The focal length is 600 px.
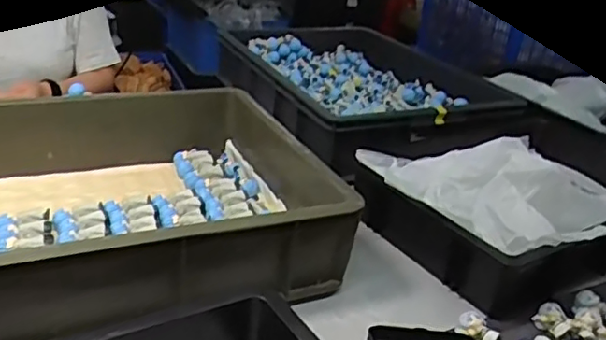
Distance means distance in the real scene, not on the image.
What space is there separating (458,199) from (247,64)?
0.533 m

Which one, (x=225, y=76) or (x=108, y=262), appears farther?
(x=225, y=76)

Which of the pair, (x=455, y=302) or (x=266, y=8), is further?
(x=266, y=8)

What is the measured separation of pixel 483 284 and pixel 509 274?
3.4 centimetres

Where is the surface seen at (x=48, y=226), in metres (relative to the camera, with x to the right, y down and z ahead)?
(-0.305, 0.068, 0.719)

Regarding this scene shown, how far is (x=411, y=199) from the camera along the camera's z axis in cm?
71.6

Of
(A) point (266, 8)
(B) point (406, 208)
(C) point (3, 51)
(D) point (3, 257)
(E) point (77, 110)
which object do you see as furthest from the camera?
(A) point (266, 8)

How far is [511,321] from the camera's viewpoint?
65.0cm

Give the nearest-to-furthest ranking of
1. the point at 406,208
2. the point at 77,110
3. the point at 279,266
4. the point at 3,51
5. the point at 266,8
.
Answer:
1. the point at 279,266
2. the point at 406,208
3. the point at 77,110
4. the point at 3,51
5. the point at 266,8

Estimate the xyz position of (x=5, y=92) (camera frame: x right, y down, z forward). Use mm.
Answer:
(-500, -131, 1006)

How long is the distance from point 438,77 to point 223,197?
0.507 meters

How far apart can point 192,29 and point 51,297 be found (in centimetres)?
163.5

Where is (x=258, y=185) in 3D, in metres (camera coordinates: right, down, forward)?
(-0.063, 0.022, 0.852)

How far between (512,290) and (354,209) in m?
0.190

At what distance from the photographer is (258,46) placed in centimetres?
123.7

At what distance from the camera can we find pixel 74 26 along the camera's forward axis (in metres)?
1.148

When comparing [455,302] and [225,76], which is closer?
[455,302]

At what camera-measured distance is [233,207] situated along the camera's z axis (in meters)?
0.798

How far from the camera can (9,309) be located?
57.6 centimetres

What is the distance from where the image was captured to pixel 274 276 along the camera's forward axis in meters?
0.665

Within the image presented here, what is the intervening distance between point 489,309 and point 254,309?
273 mm

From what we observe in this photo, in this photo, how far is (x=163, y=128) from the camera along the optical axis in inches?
35.70

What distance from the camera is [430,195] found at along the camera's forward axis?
2.401 feet
